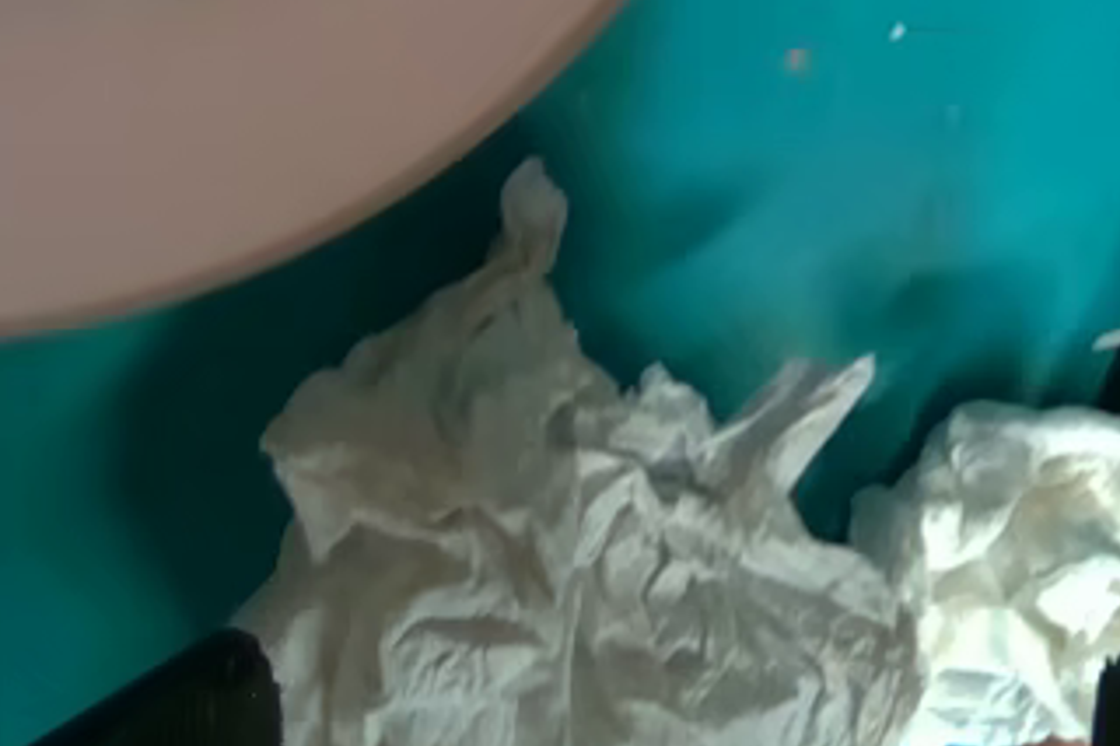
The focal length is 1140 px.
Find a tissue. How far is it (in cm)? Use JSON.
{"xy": [1062, 537], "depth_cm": 13.6}
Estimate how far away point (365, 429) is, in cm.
11.7
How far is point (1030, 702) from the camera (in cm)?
14.5
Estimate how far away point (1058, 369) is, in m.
0.160
